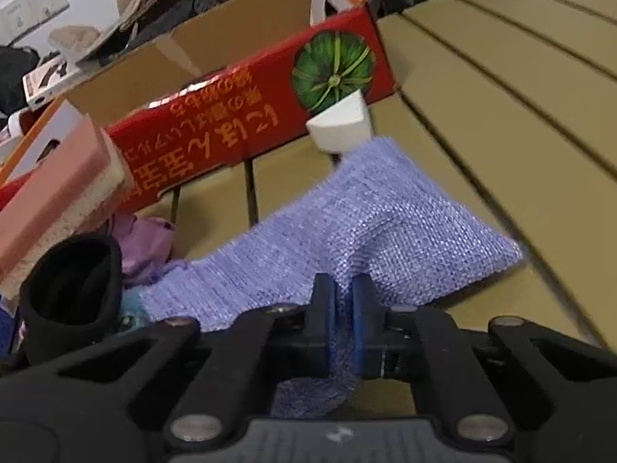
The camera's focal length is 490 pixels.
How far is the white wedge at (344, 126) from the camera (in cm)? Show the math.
Actual size ≈ 4.0 cm
Edge pixels: (315, 145), (368, 111)
Size in pixels = √((368 − 315)² + (145 − 111)²) = 63 px
Depth = focal length × actual size ÷ size in pixels = 490 × 4.0 ÷ 63 = 31.1 cm
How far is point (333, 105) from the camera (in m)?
0.31
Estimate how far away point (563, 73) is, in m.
0.28
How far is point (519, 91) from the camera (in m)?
0.29
